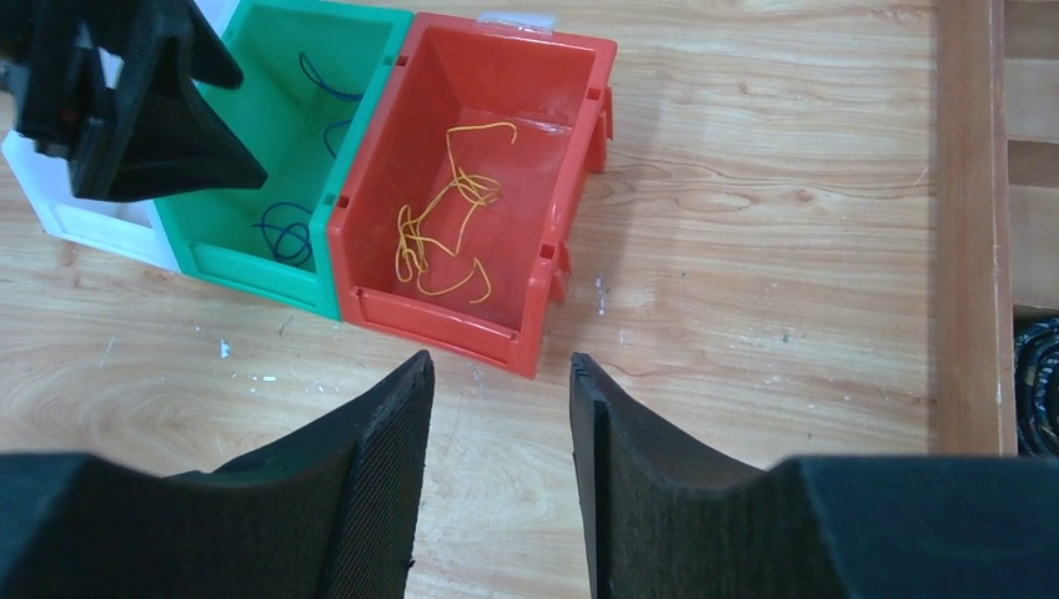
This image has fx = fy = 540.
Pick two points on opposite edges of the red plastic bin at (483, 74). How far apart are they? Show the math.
Physical size: about 12.2 cm
Edges: (360, 145), (576, 210)
Size in pixels = sqrt((576 - 360)^2 + (210 - 145)^2) = 226 px
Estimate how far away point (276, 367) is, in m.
0.350
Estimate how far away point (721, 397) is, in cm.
29.9
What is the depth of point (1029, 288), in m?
0.282
